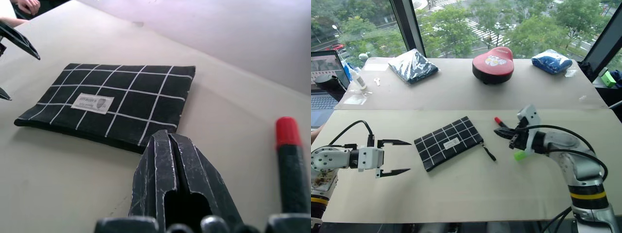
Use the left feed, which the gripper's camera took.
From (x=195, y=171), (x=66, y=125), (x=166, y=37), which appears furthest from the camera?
(x=166, y=37)

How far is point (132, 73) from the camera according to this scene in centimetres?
25.1

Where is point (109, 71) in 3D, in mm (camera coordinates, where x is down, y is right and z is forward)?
(-64, -61, 268)

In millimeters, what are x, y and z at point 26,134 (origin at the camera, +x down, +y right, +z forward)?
(25, -169, 253)

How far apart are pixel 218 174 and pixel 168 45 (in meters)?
0.289

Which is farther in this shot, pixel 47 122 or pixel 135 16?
pixel 135 16

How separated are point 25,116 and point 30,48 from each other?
0.317ft

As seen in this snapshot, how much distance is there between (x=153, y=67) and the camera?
0.837 feet

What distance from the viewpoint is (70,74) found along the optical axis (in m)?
0.291

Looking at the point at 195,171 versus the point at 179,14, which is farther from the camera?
the point at 179,14

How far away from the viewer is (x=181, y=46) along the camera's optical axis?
304 mm

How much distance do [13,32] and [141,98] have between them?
201mm

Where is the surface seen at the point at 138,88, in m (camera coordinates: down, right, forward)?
(-0.033, -0.017, 0.226)

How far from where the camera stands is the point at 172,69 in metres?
0.245

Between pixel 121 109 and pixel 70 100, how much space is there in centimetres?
8.2

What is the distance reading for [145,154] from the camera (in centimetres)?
7.1

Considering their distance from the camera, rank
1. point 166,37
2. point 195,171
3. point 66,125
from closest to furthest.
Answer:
point 195,171 < point 66,125 < point 166,37

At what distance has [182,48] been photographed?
0.300 m

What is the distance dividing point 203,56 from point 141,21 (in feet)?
0.635

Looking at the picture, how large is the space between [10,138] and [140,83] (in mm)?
193

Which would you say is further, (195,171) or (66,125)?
(66,125)

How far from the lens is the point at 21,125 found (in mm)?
251

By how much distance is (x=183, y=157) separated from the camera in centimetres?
6.7
